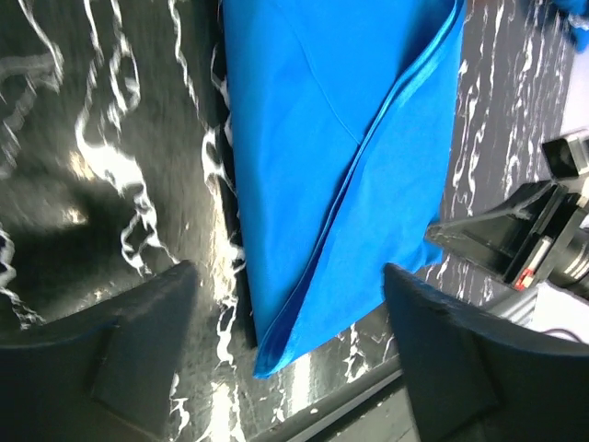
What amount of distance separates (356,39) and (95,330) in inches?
8.73

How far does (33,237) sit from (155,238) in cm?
4.7

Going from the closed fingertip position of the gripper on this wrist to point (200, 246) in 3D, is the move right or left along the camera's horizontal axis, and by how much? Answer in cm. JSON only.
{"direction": "left", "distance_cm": 4.8}

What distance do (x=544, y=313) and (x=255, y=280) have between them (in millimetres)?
803

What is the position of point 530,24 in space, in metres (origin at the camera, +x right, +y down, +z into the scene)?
(0.308, -0.263, 0.466)

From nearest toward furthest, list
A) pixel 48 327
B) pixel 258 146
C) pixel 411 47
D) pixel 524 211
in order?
pixel 48 327 → pixel 258 146 → pixel 411 47 → pixel 524 211

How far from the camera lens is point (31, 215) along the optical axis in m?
0.134

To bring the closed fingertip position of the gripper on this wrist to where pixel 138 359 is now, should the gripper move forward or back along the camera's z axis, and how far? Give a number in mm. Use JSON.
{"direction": "back", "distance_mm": 56}

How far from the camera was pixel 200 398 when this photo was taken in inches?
7.97

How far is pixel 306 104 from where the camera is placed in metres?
0.208

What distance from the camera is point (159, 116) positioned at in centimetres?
16.1

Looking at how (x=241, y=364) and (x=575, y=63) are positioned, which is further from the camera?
(x=575, y=63)

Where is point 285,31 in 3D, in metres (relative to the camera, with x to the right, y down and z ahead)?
(-0.005, -0.098, 0.182)

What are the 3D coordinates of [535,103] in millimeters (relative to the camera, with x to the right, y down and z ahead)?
(360, -182, 534)

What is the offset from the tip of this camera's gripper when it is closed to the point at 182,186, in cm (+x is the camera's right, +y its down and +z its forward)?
(-5.3, -3.8, 2.5)

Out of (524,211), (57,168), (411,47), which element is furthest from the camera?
(524,211)

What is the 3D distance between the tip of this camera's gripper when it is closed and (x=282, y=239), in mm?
63

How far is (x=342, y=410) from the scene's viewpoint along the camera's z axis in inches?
12.62

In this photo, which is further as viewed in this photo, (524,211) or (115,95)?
(524,211)

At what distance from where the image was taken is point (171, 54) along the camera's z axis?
159 mm

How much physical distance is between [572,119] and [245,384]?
0.795 meters

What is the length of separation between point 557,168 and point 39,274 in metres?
0.414

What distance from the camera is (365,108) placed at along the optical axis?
0.816ft

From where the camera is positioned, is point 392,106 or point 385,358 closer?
point 392,106

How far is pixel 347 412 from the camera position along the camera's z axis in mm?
326

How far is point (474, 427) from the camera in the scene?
0.079 meters

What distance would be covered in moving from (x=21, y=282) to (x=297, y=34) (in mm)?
172
